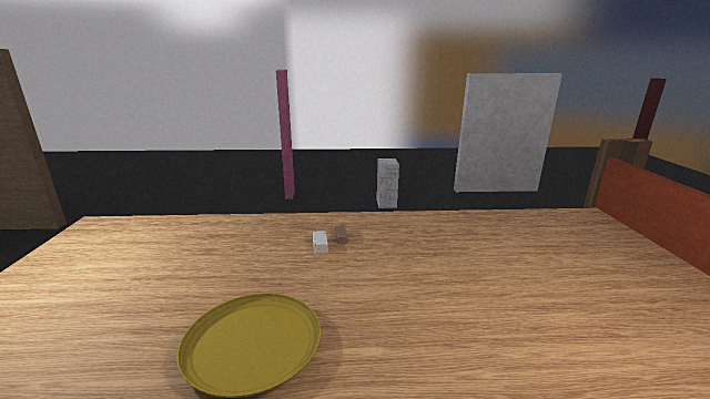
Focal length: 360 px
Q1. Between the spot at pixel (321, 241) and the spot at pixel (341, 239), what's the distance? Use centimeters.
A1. 5 centimeters

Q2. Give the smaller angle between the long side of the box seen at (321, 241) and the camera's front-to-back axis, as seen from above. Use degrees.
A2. 9°

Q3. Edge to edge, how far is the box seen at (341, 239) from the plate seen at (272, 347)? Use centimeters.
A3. 24 centimeters

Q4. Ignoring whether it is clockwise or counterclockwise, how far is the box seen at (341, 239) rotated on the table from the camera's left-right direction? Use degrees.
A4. 82°

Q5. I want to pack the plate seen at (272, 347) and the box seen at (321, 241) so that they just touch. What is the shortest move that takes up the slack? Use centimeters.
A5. 18 centimeters

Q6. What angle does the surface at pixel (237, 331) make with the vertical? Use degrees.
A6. 90°

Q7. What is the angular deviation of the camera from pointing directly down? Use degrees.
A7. 67°

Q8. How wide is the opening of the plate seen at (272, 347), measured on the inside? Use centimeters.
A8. 21 centimeters

